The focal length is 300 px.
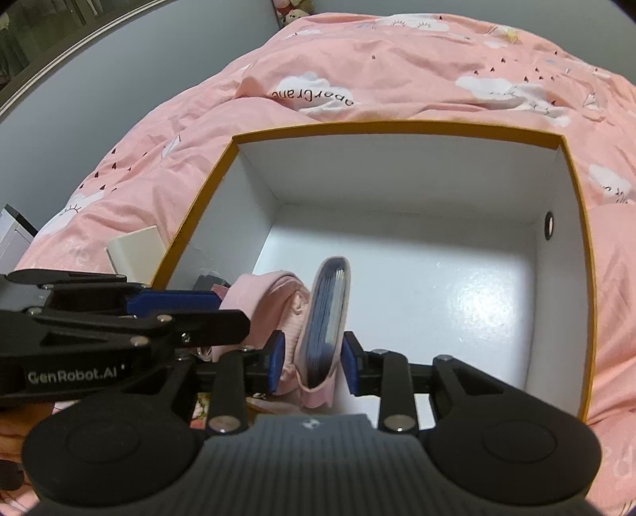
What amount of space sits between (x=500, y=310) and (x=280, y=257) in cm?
22.4

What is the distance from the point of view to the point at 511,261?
22.4 centimetres

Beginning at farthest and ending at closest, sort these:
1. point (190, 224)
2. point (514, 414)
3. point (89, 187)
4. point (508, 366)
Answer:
point (89, 187), point (190, 224), point (508, 366), point (514, 414)

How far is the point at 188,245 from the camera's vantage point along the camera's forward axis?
0.779 ft

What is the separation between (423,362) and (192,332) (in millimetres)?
177

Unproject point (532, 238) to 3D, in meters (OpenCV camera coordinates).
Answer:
(0.197, -0.026, 0.219)

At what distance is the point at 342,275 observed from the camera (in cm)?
15.6

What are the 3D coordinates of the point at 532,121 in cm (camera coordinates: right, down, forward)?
(33.2, -22.4, 32.5)

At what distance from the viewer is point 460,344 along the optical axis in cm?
21.3

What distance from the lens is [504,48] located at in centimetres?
46.7

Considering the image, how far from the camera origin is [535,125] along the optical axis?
12.55 inches

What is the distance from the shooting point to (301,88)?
43.4 cm

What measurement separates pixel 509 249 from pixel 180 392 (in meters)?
0.27

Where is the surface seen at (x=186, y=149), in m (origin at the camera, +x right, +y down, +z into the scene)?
(-0.184, -0.166, 0.366)

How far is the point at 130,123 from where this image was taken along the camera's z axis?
108.3cm

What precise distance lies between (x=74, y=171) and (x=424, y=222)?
1405 mm

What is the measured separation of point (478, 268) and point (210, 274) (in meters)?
0.24

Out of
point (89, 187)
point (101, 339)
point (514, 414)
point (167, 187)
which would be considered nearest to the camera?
point (514, 414)

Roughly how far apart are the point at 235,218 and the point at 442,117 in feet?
0.98

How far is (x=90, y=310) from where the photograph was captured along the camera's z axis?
0.13 m

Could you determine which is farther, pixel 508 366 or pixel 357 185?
pixel 357 185

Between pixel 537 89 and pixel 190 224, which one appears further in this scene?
pixel 537 89

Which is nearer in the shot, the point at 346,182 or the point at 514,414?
the point at 514,414
